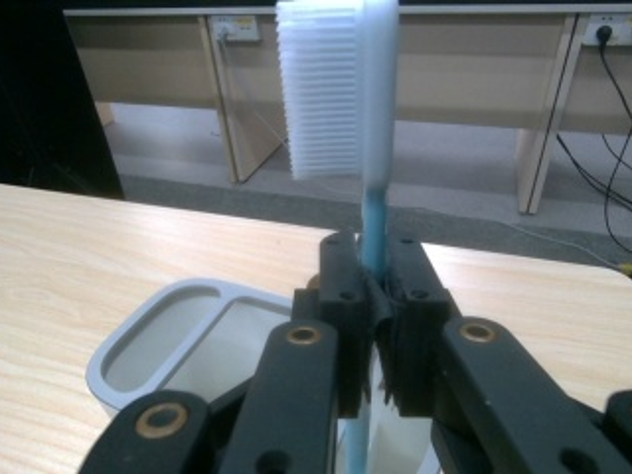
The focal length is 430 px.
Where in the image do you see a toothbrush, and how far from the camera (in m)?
[344,89], 0.081 m

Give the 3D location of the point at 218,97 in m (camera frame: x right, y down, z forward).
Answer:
(-0.378, -0.541, 1.676)

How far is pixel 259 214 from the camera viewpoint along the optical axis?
169.5cm

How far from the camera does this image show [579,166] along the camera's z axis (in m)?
1.789

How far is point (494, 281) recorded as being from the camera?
368 mm

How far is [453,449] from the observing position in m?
0.070

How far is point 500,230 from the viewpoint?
1522 millimetres

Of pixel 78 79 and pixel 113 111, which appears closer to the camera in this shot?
pixel 78 79

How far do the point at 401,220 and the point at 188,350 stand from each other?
147.8 centimetres

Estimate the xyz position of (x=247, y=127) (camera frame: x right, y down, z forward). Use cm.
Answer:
(-28.9, -46.8, 183.9)

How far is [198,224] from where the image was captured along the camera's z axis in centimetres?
47.9

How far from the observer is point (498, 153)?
1982mm

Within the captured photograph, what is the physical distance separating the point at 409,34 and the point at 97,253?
4.124 ft

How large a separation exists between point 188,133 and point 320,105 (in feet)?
8.315

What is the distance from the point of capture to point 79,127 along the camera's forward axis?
49.94 inches

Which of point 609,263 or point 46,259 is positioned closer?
point 46,259

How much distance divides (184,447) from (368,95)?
6.2 centimetres

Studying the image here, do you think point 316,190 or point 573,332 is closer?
point 573,332
